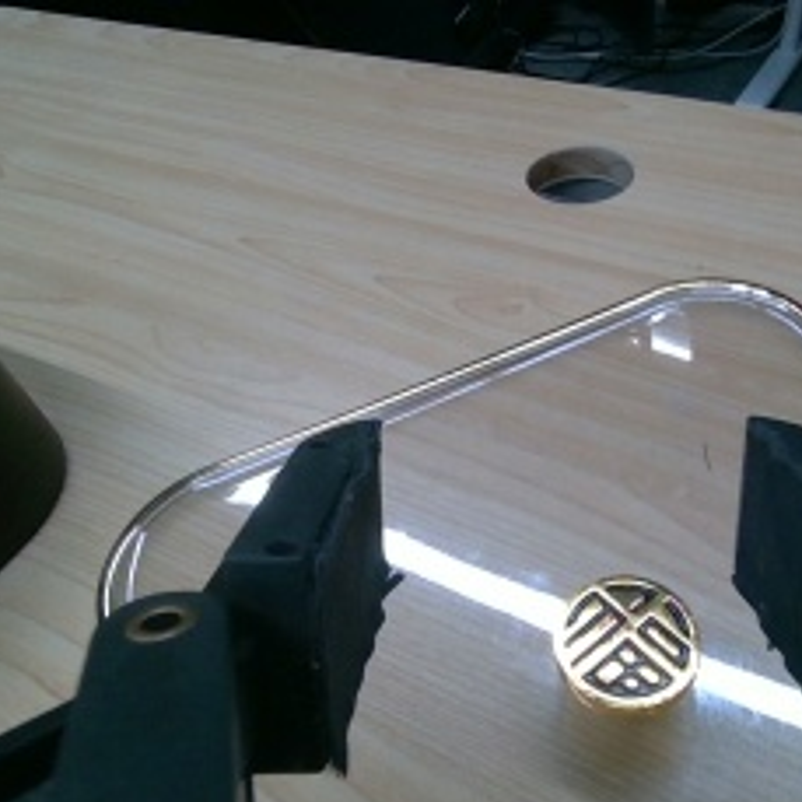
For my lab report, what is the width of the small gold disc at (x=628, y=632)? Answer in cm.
For the small gold disc at (x=628, y=632), the width is 3.2 cm.
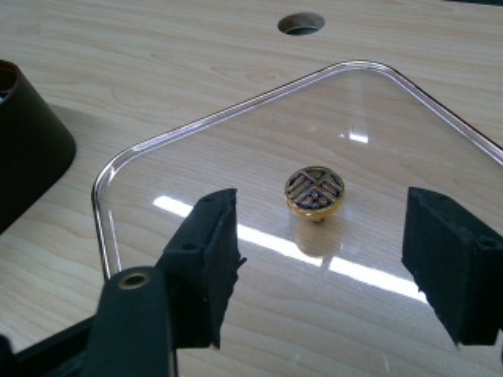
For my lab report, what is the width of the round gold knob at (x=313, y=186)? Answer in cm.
For the round gold knob at (x=313, y=186), the width is 3.2 cm.
